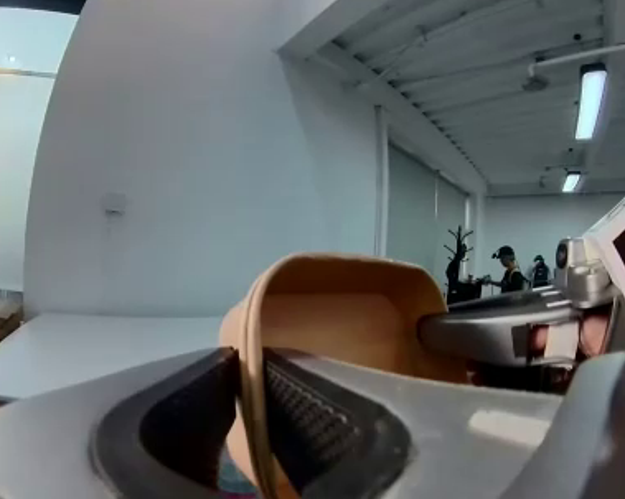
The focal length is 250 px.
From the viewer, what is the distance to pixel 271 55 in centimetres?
126.4

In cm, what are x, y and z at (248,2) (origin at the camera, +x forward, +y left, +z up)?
(110.9, 29.7, 157.1)

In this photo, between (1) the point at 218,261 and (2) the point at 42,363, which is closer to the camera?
(2) the point at 42,363

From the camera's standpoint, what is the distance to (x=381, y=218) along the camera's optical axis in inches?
82.85

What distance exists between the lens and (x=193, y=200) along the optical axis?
1039mm

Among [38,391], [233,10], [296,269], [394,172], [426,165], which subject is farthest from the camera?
[426,165]

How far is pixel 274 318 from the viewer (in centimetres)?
14.4

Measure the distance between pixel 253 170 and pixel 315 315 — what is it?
122.5 centimetres

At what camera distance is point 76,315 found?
2.300 ft

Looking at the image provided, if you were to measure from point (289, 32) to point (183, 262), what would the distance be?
1.49 meters

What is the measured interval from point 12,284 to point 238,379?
1526mm

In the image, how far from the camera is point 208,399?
8.2 centimetres

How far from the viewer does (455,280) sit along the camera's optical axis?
2.90m

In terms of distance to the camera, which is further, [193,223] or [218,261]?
[218,261]

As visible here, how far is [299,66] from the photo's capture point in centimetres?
142.5

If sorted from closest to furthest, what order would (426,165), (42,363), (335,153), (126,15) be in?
(42,363)
(126,15)
(335,153)
(426,165)

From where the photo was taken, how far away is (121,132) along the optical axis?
2.516 feet

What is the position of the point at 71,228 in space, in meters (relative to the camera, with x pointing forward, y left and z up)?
(0.676, 0.930, 0.067)

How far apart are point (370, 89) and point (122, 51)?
6.004ft

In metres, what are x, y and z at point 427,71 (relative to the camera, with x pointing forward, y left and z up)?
(1.787, -1.044, 1.420)

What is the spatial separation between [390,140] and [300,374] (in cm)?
274.2

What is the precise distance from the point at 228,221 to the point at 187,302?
0.45 m

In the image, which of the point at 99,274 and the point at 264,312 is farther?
the point at 99,274
